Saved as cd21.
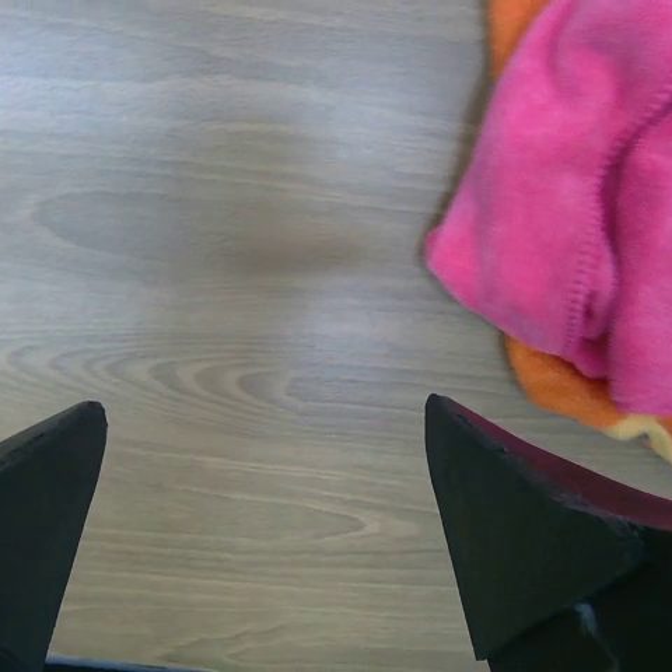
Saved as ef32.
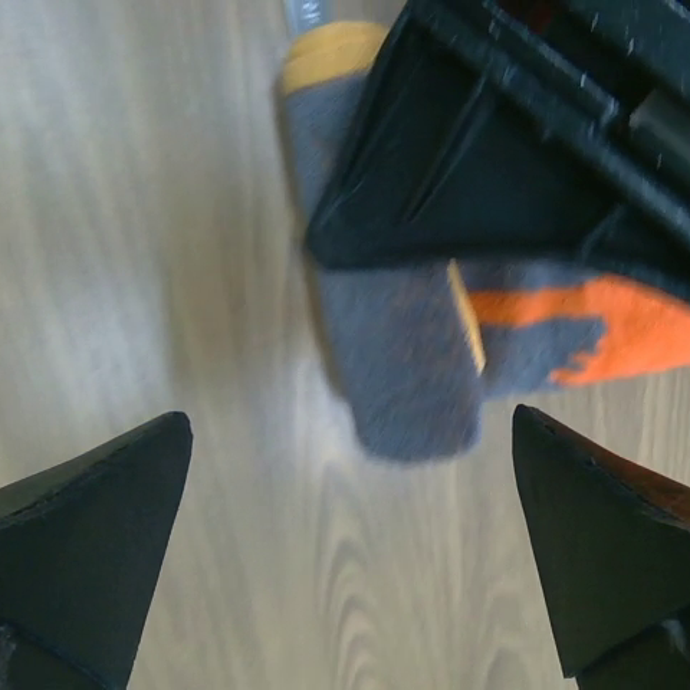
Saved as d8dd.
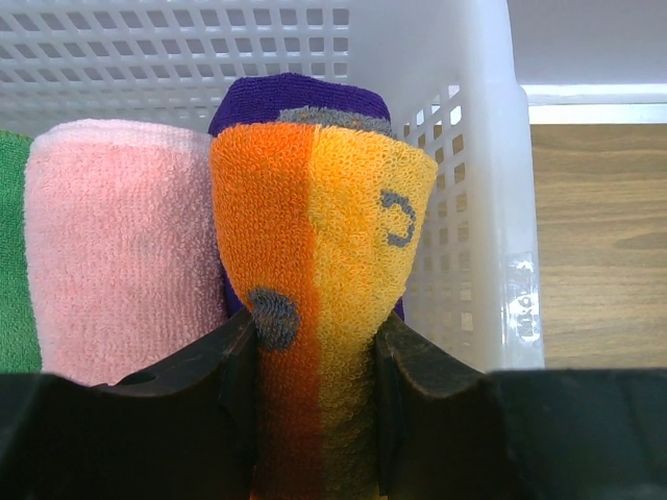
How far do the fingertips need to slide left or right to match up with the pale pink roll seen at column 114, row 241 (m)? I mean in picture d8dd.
left: 0.074
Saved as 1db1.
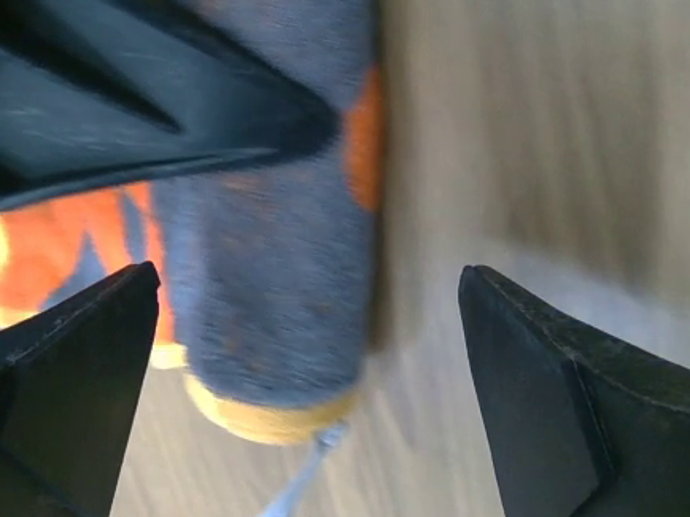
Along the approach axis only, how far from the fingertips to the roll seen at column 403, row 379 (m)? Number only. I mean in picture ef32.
0.024
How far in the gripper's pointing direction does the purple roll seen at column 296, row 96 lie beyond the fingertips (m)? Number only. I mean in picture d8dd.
0.063
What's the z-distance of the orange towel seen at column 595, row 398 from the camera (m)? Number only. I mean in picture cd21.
0.233
